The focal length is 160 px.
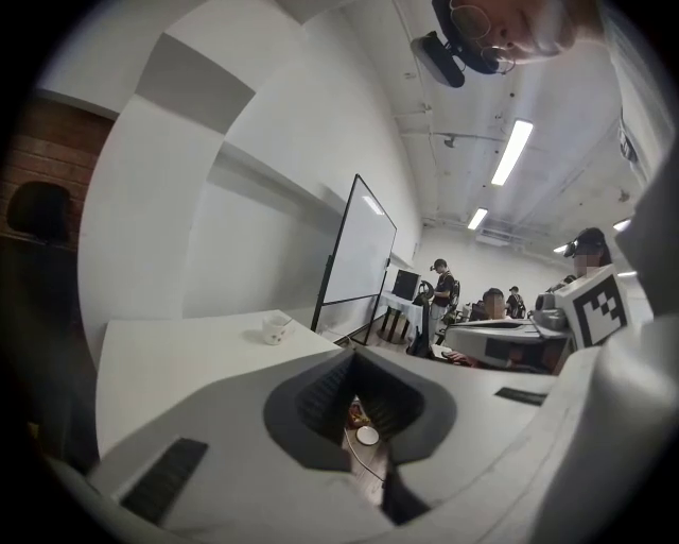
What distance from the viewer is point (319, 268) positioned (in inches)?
53.72

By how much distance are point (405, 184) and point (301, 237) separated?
229.1 cm

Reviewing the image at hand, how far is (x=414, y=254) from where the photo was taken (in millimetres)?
4401

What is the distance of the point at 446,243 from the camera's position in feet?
14.48

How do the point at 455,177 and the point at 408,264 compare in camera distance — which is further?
the point at 408,264

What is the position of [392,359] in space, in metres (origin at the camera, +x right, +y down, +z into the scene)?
(0.029, 0.055, 0.087)

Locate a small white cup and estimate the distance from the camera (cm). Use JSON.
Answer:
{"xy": [278, 328], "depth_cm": 53.1}

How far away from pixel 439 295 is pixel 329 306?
5.309 feet

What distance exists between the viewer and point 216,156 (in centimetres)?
52.7

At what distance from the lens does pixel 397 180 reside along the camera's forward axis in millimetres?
2088

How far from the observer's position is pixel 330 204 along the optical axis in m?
1.06

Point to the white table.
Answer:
[179, 360]

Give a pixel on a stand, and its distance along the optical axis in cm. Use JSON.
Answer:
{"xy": [357, 256], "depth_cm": 122.0}

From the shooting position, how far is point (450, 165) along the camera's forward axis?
215.0 centimetres

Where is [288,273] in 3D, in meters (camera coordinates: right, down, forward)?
(-0.396, 0.031, 1.085)

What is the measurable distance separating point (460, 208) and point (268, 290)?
4540mm

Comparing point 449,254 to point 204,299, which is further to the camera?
point 449,254

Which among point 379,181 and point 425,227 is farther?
point 425,227

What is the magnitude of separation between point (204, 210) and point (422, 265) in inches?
203.12

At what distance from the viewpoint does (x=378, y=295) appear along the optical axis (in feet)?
6.41
